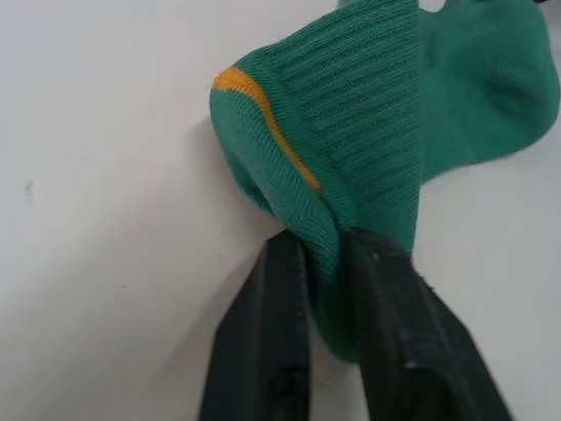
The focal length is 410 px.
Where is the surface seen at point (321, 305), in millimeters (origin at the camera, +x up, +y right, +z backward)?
(-21, 9, -91)

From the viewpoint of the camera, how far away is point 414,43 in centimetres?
10.1

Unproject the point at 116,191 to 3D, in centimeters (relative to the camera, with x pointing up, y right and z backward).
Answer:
(0.5, -4.5, -11.1)

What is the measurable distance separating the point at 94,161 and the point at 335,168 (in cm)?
6.7

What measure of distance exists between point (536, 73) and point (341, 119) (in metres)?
0.089

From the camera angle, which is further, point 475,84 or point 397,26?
point 475,84

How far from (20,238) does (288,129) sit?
0.233 ft

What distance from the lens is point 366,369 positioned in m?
0.073

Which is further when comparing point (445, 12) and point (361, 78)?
point (445, 12)

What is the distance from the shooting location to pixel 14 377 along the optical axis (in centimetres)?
8.6

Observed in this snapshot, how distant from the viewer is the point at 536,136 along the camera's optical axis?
14.6 centimetres

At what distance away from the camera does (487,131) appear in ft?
0.483

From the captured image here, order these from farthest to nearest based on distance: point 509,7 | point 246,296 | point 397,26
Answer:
1. point 509,7
2. point 397,26
3. point 246,296

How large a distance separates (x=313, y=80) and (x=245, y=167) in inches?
1.10

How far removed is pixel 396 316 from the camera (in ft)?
0.210

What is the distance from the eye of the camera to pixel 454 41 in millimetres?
155

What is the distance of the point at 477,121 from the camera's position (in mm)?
148

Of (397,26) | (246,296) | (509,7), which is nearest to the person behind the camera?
(246,296)

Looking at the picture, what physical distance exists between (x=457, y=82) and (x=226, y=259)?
4.40 inches

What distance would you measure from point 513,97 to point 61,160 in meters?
0.152

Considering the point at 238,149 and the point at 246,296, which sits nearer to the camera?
the point at 246,296

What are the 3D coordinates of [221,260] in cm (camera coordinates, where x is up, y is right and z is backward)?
(-1.3, -1.6, -10.8)

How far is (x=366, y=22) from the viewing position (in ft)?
0.323
